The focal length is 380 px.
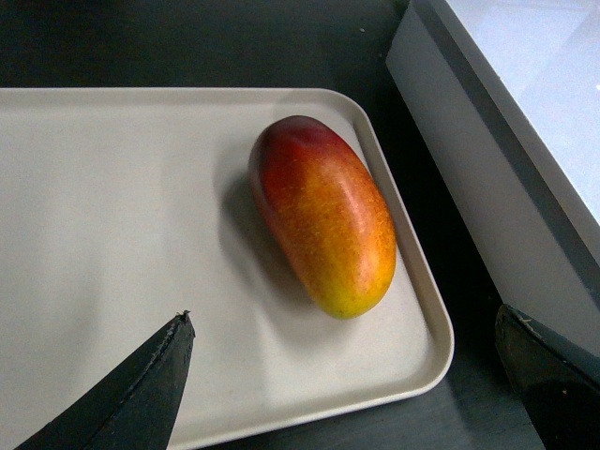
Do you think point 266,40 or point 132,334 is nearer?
point 132,334

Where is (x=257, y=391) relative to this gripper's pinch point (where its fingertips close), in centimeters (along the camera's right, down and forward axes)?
(-3.4, 5.5, 8.1)

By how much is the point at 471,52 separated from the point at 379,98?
0.336 feet

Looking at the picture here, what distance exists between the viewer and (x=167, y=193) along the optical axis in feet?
0.75

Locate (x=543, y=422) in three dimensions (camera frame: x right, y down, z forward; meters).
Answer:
(0.052, 0.042, 0.082)

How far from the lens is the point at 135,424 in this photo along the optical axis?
72 mm

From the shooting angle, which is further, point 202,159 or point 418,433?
point 202,159

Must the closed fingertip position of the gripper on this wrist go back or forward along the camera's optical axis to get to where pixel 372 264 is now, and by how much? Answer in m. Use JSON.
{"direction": "forward", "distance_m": 0.069}

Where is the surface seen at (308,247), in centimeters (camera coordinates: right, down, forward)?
(0.0, 0.7, 17.2)

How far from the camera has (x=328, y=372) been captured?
0.19 meters

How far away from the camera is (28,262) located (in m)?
0.19

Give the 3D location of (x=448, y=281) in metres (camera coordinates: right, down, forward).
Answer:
(0.085, 0.031, 0.231)

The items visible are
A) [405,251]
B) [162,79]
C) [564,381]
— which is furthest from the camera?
[162,79]

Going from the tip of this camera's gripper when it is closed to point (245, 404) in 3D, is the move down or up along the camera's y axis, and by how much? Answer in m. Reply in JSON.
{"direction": "down", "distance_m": 0.060}

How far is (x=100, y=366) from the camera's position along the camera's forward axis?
0.17 m

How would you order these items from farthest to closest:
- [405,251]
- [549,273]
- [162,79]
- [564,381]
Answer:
[162,79] > [405,251] > [549,273] > [564,381]

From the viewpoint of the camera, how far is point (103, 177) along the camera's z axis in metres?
0.23

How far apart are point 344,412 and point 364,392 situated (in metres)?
0.02

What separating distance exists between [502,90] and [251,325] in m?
0.18

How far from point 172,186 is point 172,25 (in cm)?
17.1

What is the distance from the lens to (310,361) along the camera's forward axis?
192 millimetres

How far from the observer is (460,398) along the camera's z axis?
0.20 m

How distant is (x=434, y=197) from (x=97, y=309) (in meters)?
0.22

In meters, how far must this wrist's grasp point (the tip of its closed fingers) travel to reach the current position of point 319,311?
0.11

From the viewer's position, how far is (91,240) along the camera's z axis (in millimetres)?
205

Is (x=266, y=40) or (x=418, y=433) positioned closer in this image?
(x=418, y=433)

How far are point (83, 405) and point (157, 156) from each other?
0.656ft
